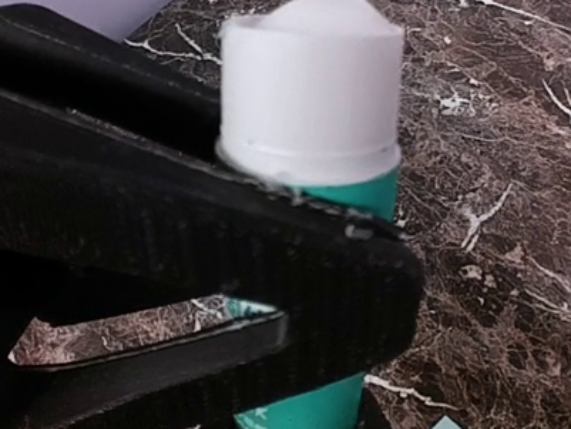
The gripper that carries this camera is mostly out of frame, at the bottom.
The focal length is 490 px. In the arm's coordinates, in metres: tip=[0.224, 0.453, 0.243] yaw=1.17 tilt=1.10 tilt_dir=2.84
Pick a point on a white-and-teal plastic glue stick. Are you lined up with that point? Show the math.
White-and-teal plastic glue stick: at (309, 67)
Spot straight below the gripper: (293, 410)
Gap right in the picture: about 0.015 m
Gap up in the picture: about 0.023 m
Picture right, in the arm's axes = (cos(yaw), sin(yaw)) = (cos(1.17), sin(1.17)) = (0.390, 0.921)
Picture up, in the arm's axes = (-sin(yaw), cos(yaw)) = (-0.921, 0.390)
Move = gap right * picture right + gap up * picture up = 0.015 * (0.390, 0.921) + 0.023 * (-0.921, 0.390) = (-0.015, 0.023) m
Goal = tip + move = (0.224, 0.453) + (-0.015, 0.023) = (0.209, 0.476) m
Distance to move = sqrt((-0.015)^2 + 0.023^2) = 0.027 m
Lined up (within 0.02 m)? 0.027 >= 0.02, so no
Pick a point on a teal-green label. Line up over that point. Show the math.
Teal-green label: at (309, 424)
Spot straight below the gripper: (293, 410)
Gap right in the picture: about 0.007 m
Gap up in the picture: about -0.006 m
Picture right, in the arm's axes = (cos(yaw), sin(yaw)) = (cos(1.17), sin(1.17)) = (0.390, 0.921)
Picture up, in the arm's axes = (-sin(yaw), cos(yaw)) = (-0.921, 0.390)
Move = gap right * picture right + gap up * picture up = 0.007 * (0.390, 0.921) + (-0.006) * (-0.921, 0.390) = (0.008, 0.004) m
Goal = tip + move = (0.224, 0.453) + (0.008, 0.004) = (0.232, 0.457) m
Distance to move = sqrt(0.008^2 + 0.004^2) = 0.009 m
Lined up to begin with (within 0.02 m)? 0.009 < 0.02, so yes
